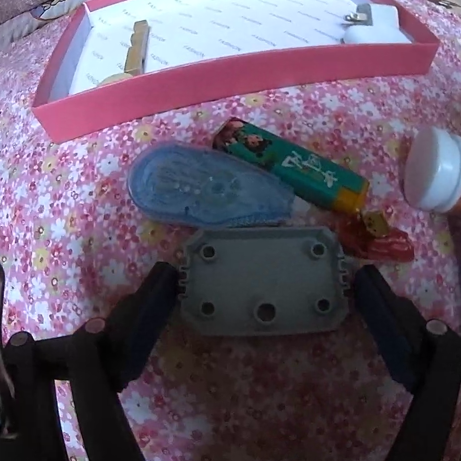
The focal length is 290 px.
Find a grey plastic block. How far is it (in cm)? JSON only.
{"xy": [262, 284], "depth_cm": 11.0}
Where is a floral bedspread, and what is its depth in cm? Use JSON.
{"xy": [40, 208], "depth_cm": 12.8}
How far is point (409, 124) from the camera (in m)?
0.162
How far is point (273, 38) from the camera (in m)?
0.201
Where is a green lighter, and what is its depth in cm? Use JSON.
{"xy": [299, 168], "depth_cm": 13.2}
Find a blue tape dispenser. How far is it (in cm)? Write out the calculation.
Location: (205, 189)
Edge pixels: (202, 229), (219, 151)
Size in pixels = √((219 − 202)² + (229 − 151)²) = 80 px
Physical size ≈ 3.7 cm
Distance = focal length × physical size / size in pixels = 290 × 3.7 / 80 = 13.4 cm
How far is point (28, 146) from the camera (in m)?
0.150
